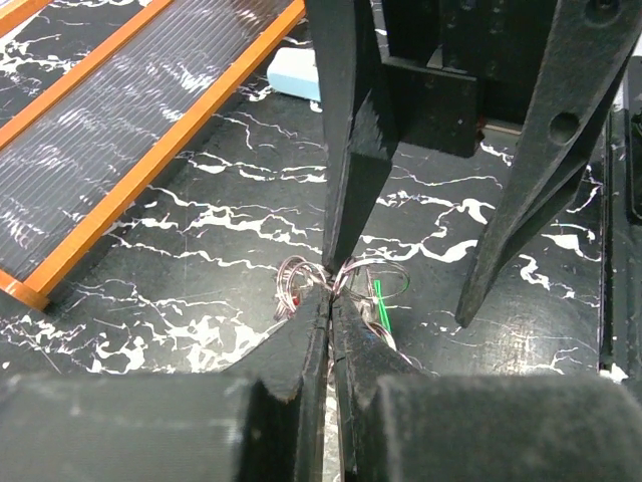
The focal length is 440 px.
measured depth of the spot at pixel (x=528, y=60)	14.3 centimetres
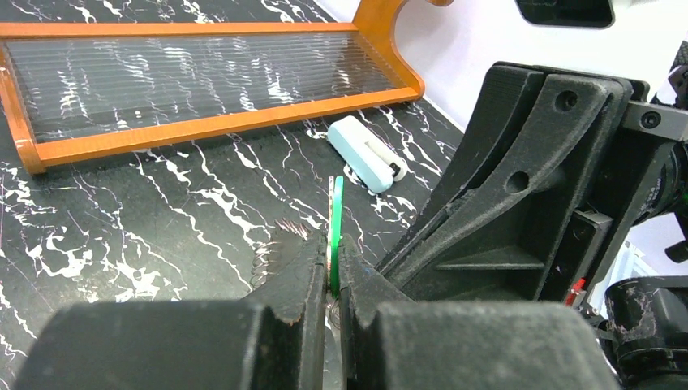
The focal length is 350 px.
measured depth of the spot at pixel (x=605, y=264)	14.7 centimetres
